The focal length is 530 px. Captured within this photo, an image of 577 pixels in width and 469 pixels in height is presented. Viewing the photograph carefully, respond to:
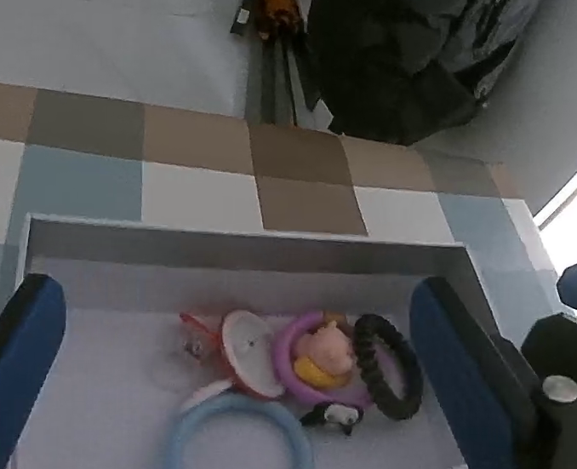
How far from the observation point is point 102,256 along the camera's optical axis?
0.178 m

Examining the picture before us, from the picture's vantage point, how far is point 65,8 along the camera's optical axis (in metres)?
0.965

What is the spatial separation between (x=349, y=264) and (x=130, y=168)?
125 millimetres

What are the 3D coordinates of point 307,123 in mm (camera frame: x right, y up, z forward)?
(37, 207, 976)

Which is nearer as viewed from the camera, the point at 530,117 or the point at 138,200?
the point at 138,200

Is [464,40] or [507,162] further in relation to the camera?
[507,162]

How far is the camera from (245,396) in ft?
0.663

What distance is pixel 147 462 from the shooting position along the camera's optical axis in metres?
0.180

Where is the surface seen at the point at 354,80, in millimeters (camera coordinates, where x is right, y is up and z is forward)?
(73, 164, 549)

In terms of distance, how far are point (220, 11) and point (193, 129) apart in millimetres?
984

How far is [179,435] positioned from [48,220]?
9.2 centimetres

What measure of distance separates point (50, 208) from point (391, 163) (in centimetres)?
21.5

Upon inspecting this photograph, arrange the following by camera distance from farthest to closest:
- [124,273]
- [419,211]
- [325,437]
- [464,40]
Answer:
[464,40]
[419,211]
[325,437]
[124,273]

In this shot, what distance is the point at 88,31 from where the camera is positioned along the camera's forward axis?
3.115 feet

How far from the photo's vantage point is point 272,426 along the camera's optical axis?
207 millimetres

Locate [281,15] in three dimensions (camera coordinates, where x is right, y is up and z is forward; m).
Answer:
(-0.010, 0.472, 1.073)

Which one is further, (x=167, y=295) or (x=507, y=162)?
(x=507, y=162)

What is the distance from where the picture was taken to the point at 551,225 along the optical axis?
1.640 feet

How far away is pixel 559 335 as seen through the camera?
0.122m

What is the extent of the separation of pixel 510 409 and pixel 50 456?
15.9 centimetres

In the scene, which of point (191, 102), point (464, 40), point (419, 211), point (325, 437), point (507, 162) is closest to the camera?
point (325, 437)

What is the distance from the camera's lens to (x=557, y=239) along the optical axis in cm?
52.6

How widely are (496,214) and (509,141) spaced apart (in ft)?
0.693
